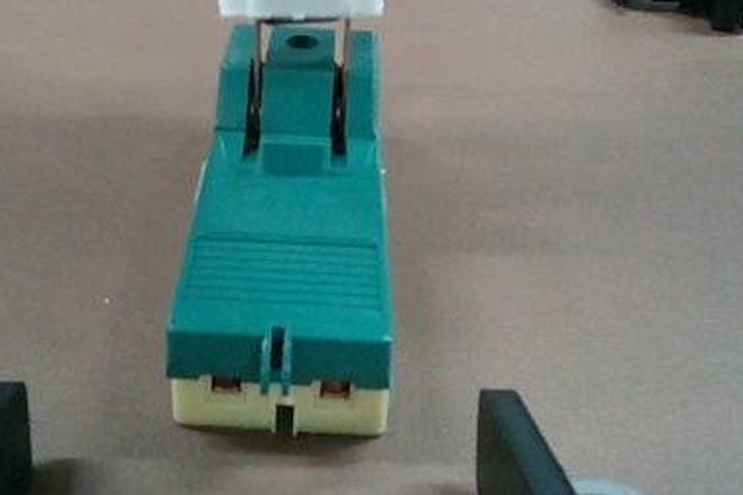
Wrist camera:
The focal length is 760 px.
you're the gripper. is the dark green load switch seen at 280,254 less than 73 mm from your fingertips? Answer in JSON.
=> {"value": true}
